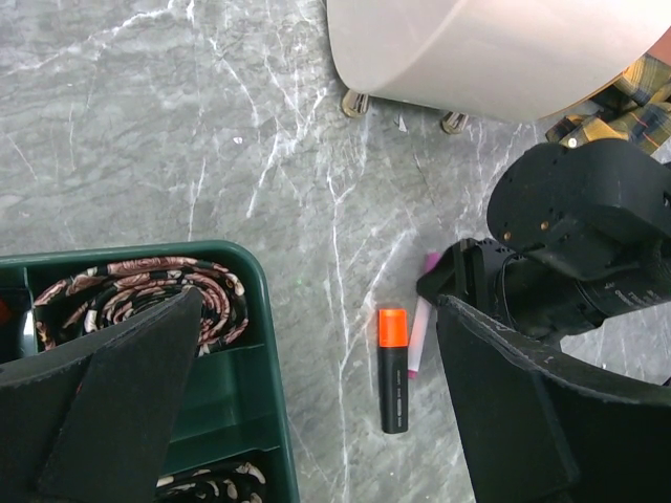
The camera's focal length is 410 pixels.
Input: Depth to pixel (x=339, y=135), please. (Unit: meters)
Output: In camera coordinates, pixel (x=339, y=135) has a depth of 0.391 m.
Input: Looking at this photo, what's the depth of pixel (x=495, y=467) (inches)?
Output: Seen from the camera, pixel (x=495, y=467) lies at a depth of 3.8 in.
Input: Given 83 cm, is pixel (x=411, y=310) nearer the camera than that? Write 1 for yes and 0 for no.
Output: 1
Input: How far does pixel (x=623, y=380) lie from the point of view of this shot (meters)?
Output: Pixel (x=623, y=380) sits 0.075 m from the camera.
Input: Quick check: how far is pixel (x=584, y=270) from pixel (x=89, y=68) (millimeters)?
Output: Pixel (x=584, y=270) and pixel (x=89, y=68) sit about 357 mm from each other.
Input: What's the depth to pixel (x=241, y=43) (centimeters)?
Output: Pixel (x=241, y=43) has a depth from the camera of 36.2 cm.
